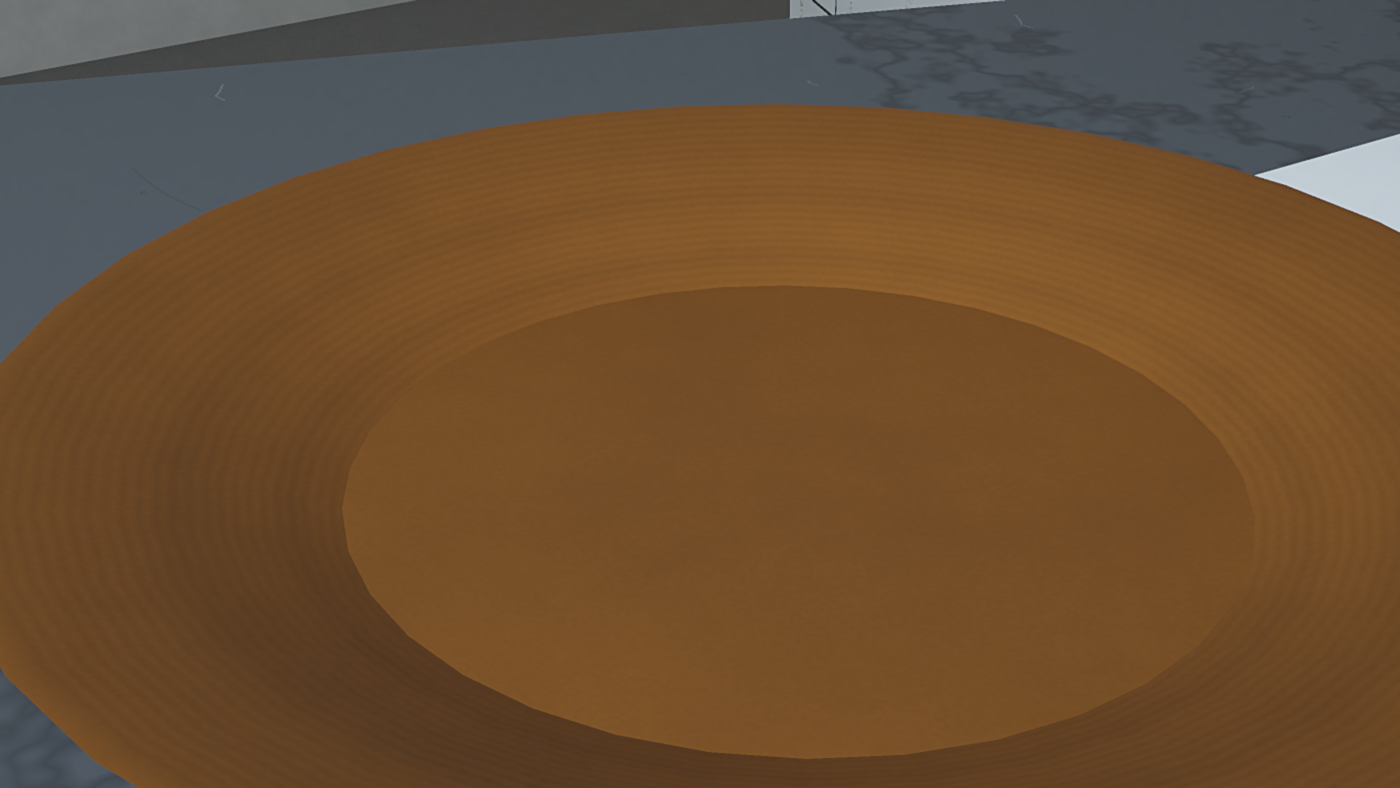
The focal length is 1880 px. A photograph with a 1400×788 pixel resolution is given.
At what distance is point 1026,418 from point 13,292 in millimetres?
166

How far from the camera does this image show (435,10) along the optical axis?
3.617 m

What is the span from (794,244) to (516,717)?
0.413 feet

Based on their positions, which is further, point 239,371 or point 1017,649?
point 239,371

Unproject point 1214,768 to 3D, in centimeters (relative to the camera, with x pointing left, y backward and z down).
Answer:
(-5.0, -18.2, 3.6)

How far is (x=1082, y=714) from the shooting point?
0.202m

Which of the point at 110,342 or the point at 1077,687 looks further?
the point at 110,342

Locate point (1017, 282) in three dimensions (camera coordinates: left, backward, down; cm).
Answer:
(-5.0, -29.4, -1.7)

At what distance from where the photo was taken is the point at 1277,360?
26.5 centimetres

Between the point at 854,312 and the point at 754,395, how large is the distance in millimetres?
32

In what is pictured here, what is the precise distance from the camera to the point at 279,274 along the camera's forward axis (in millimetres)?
279

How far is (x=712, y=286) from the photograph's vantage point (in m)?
0.299

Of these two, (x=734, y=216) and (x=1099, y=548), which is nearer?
(x=1099, y=548)

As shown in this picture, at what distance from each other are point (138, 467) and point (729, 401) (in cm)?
8.1

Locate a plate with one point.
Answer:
(722,469)

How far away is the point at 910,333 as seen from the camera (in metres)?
0.284

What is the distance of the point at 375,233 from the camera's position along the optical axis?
0.293 metres

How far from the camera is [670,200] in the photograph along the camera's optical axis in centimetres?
31.1
